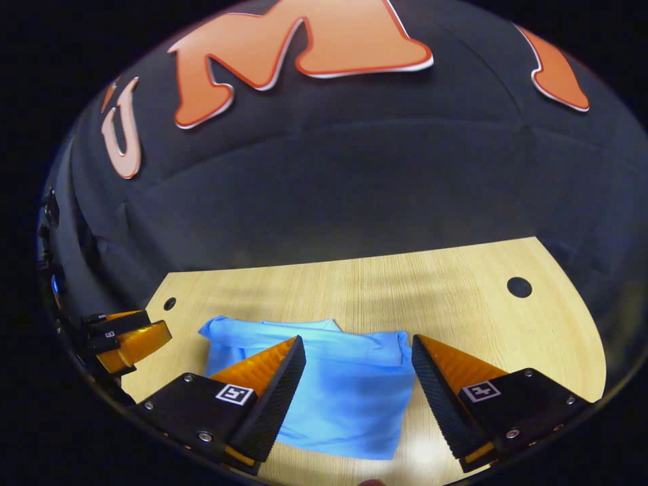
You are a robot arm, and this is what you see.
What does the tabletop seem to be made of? It seems to be made of pale wood or a wood-look laminate.
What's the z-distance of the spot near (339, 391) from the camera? Close to 0.236 m.
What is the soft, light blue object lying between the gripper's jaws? It is a piece of folded cloth.
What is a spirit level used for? A spirit level is used to check whether a surface is perfectly horizontal or vertical.
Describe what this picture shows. A wide-angle view past black and orange gripper jaws shows a folded blue cloth on a pale wooden table, with a dark fabric backdrop bearing large orange letters behind it.
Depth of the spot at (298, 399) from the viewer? Roughly 0.236 m from the viewpoint.
